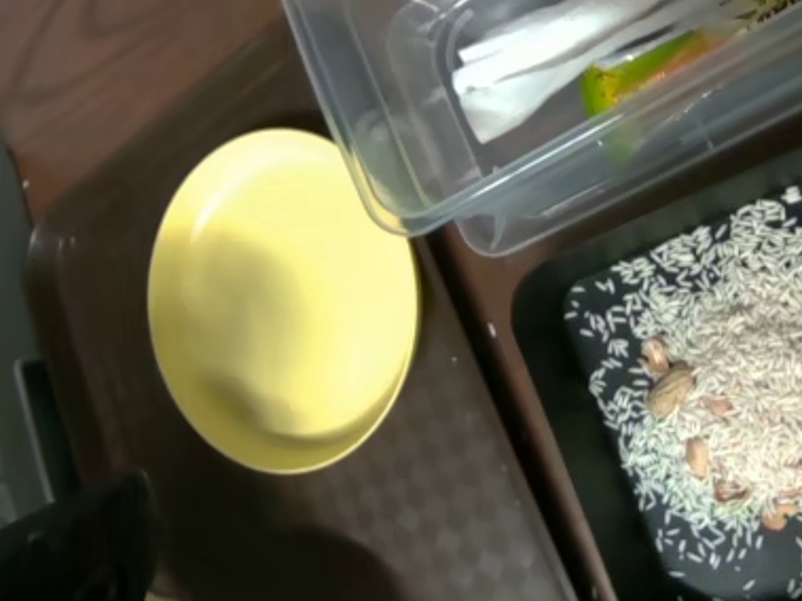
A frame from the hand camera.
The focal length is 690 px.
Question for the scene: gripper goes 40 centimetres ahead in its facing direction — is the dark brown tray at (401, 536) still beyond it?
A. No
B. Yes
A
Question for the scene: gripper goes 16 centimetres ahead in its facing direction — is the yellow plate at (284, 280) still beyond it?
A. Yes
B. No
A
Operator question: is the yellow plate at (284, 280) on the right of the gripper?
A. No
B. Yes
A
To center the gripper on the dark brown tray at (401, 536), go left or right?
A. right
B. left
B
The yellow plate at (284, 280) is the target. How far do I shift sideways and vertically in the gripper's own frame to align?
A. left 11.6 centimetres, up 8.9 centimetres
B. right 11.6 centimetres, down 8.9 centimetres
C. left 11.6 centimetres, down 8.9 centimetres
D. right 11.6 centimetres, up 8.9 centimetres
C
